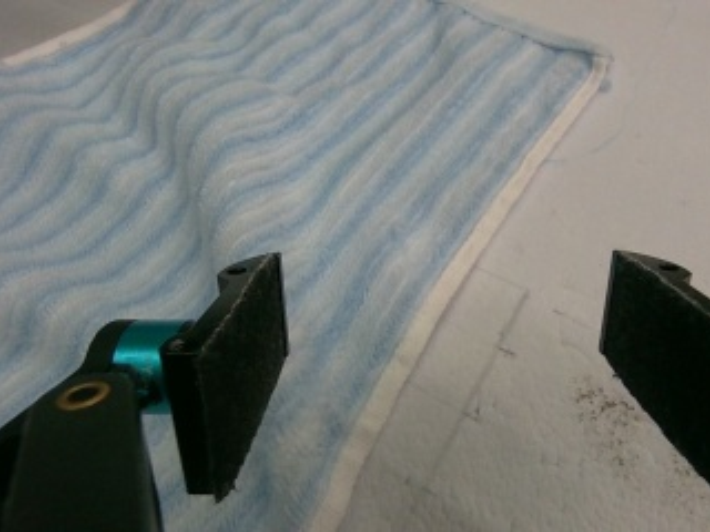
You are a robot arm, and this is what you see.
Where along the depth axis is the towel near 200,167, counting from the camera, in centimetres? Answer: 20.8 cm
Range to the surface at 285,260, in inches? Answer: 6.9 in
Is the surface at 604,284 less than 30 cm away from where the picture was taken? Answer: yes
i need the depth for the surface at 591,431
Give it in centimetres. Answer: 13.1 cm
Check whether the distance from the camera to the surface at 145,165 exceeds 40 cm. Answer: no
